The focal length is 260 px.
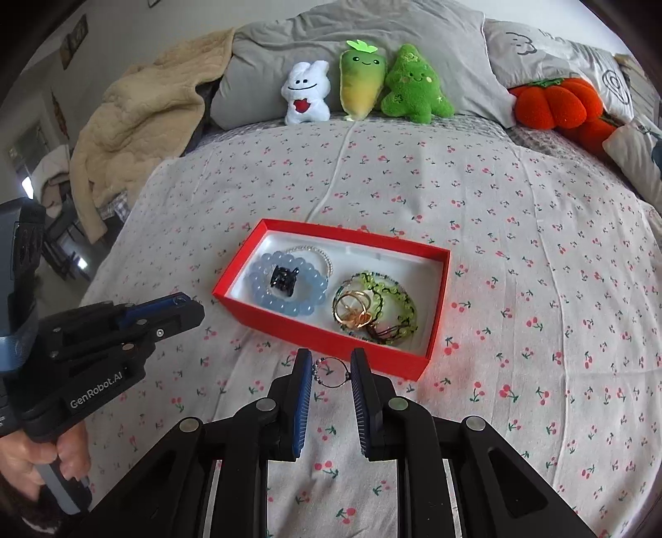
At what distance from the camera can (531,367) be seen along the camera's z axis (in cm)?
16.1

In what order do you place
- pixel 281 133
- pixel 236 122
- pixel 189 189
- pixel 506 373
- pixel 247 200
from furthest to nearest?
pixel 236 122 → pixel 189 189 → pixel 281 133 → pixel 247 200 → pixel 506 373

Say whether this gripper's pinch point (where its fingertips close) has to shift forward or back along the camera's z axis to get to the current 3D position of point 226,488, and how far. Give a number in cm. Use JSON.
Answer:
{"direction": "back", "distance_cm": 8.7}

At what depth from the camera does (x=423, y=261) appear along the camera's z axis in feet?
0.643

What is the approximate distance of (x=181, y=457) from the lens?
0.049 meters

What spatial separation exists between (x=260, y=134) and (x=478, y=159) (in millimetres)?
403

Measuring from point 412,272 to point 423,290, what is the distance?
0.019 metres

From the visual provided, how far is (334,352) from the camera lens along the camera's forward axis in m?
0.195

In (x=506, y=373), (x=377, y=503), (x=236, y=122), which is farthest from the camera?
(x=236, y=122)

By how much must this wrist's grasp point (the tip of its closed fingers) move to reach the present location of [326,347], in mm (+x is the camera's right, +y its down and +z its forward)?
(-6, 7, 62)

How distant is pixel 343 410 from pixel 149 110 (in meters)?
0.955

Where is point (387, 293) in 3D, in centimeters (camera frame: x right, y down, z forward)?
(4.2, 0.2, 19.4)

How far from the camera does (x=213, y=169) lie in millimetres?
431

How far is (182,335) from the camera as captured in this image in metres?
0.233

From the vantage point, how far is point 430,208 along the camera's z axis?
0.919 feet

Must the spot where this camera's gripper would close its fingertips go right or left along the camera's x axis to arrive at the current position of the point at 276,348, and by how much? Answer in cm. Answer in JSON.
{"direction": "left", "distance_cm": 5.0}

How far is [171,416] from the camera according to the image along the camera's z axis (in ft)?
0.614

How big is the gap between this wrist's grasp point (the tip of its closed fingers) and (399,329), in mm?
62

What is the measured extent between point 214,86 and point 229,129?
0.197 meters

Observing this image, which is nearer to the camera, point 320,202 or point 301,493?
point 301,493

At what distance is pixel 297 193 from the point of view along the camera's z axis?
34.9 cm

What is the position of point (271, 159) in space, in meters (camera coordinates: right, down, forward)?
(-0.104, -0.224, 0.387)

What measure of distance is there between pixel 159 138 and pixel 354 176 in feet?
2.410

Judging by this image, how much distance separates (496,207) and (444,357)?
22.1cm

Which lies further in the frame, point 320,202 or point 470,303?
point 320,202

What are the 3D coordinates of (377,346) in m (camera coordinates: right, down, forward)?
(0.027, 0.034, 0.151)
